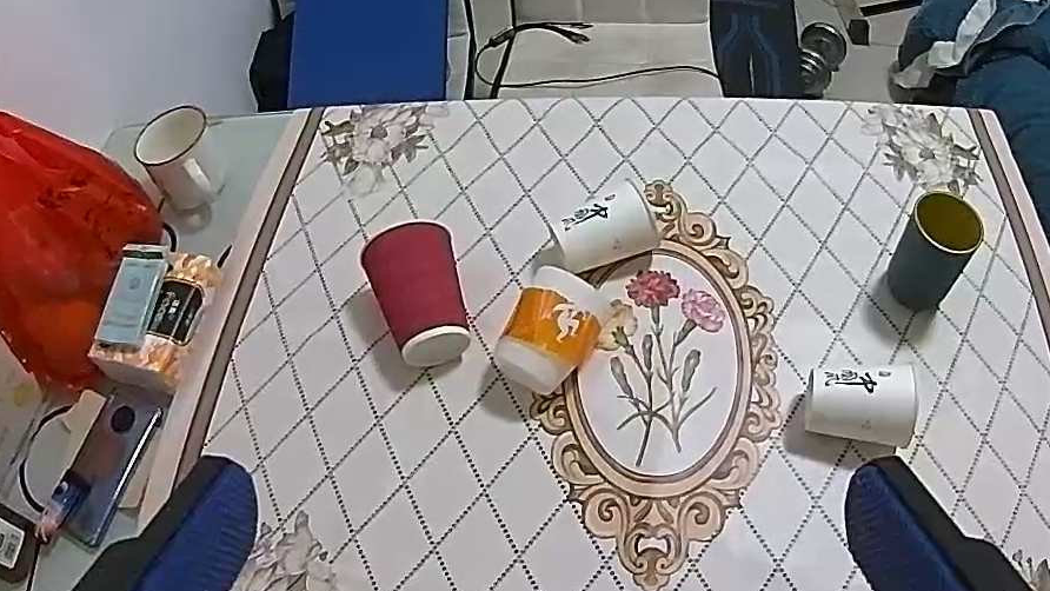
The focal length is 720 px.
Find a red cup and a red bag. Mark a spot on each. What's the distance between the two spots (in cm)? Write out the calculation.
Red cup: at (407, 260), depth ≈ 62.3 cm
Red bag: at (27, 212), depth ≈ 57.9 cm
Offset in the image plane ≈ 39.2 cm
Depth offset = 62.3 - 57.9 = 4.4 cm
Straight-line distance = √(offset in the image plane² + depth offset²) = √(39.2² + 4.4²) = 39.4 cm
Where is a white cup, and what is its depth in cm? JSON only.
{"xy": [178, 148], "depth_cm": 75.8}
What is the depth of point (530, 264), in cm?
70.6
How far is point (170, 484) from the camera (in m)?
0.57
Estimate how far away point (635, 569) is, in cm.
52.0
